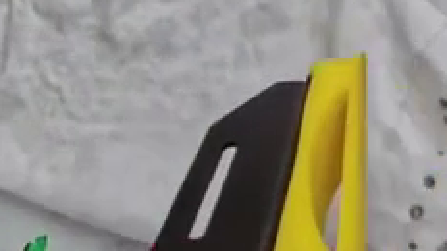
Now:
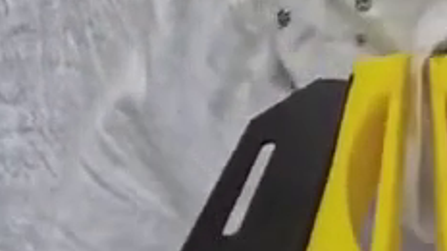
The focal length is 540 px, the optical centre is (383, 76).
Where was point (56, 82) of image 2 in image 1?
[111, 81]
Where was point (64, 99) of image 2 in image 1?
[117, 98]
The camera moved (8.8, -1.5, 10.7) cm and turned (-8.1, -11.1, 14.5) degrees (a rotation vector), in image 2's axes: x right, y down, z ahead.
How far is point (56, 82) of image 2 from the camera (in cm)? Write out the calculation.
In image 1: (111, 81)
Lens distortion: too large to triangulate
Depth ≈ 33.5 cm
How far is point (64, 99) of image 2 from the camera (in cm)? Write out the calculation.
In image 1: (117, 98)
Lens distortion: too large to triangulate
Depth ≈ 33.0 cm
